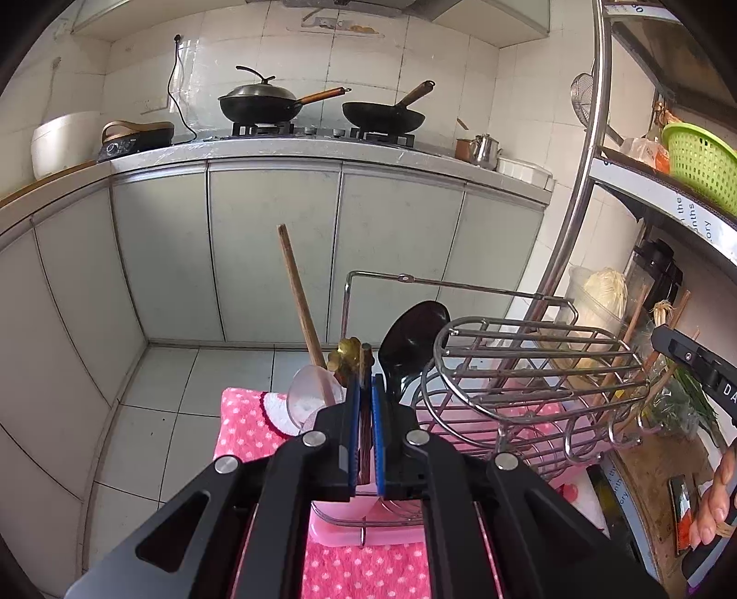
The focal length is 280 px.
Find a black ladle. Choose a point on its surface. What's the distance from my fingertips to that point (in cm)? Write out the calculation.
Where the fingertips would meet: at (365, 386), depth ≈ 13.1 cm
Black ladle: at (405, 350), depth ≈ 14.9 cm
Forward = object depth - fingertip depth = 14.9 - 13.1 = 1.8 cm
Right of the fingertips ≈ 2.1 cm
Down from the fingertips ≈ -1.5 cm
Straight-line distance = sqrt(forward^2 + right^2 + down^2) = sqrt(1.8^2 + 2.1^2 + (-1.5)^2) = 3.1 cm
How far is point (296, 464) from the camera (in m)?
0.066
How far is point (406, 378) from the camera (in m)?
0.152
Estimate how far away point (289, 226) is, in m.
0.800
